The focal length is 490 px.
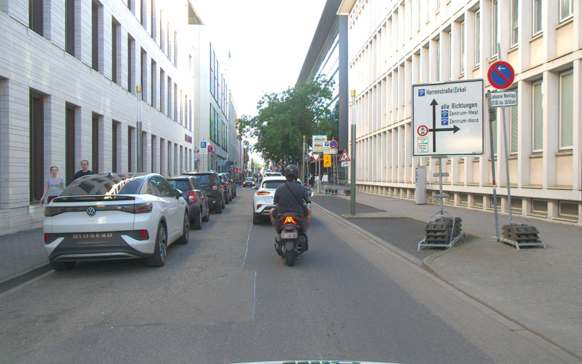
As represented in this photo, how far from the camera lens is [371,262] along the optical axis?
9.05 metres

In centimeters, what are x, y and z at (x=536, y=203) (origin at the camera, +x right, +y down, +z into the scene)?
(703, 68, 1433)

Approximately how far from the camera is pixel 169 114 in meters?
33.4

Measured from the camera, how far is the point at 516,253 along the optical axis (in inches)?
354

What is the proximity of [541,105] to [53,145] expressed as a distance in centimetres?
1419

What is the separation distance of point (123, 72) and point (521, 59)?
1603 centimetres

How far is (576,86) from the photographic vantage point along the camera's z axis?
1191 centimetres

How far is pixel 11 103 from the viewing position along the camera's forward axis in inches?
474

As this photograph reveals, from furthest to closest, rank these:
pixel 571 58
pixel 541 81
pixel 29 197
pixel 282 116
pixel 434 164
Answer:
pixel 282 116, pixel 434 164, pixel 541 81, pixel 29 197, pixel 571 58

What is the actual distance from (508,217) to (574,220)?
2.59 meters

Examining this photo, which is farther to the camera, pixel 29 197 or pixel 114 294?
pixel 29 197

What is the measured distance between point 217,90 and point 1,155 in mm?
58240

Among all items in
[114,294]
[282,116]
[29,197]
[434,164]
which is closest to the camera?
[114,294]

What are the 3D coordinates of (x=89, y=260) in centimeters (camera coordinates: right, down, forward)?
(-323, 121, 765)

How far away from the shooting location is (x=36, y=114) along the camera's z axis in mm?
14013

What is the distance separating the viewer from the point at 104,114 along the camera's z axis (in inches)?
751

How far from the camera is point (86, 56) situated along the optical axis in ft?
56.2

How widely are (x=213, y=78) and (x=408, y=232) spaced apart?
5341 cm

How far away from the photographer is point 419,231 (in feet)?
44.0

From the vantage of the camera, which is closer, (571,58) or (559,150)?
(571,58)

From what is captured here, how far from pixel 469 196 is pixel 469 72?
4.39 metres

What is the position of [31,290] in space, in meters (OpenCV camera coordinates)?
(-3.70, 1.49, 6.84)

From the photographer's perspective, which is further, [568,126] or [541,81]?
[541,81]
